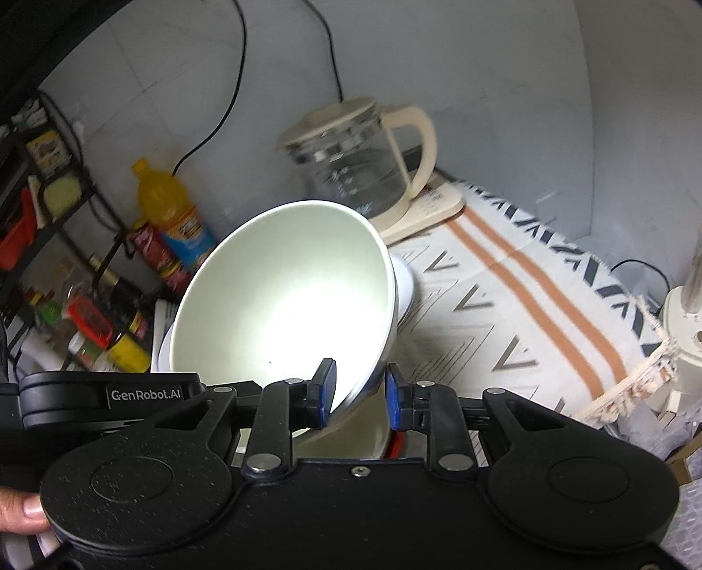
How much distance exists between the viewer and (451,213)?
45.4 centimetres

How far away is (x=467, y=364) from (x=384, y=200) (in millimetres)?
250

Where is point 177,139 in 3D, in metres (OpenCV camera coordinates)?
(-0.321, -0.264, 0.456)

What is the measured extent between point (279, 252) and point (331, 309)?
1.94 inches

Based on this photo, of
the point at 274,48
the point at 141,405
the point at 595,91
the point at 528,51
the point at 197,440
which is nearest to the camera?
the point at 197,440

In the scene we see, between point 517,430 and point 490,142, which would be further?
point 490,142

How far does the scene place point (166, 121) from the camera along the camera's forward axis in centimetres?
43.0

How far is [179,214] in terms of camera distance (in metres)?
0.46

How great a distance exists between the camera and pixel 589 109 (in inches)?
25.33

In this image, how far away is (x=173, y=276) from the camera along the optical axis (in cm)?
52.5

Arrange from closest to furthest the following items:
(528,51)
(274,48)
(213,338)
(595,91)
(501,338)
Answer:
(213,338) < (501,338) < (274,48) < (528,51) < (595,91)

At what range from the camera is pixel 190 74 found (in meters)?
0.40

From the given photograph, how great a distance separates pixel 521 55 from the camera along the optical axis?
0.52m

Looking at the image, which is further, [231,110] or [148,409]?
[231,110]

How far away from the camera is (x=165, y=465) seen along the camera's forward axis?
48 mm

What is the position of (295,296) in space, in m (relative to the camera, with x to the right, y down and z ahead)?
(-0.043, 0.003, 0.209)

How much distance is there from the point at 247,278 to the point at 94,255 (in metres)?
0.46

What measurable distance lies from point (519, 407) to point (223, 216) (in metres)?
0.60

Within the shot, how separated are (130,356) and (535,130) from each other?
97.1 centimetres

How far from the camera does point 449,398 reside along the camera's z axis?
8.6 cm

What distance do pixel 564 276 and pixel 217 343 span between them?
0.34 metres

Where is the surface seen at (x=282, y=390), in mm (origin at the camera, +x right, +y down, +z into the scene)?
(-23, 29, 90)

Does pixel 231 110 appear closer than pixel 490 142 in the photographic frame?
Yes
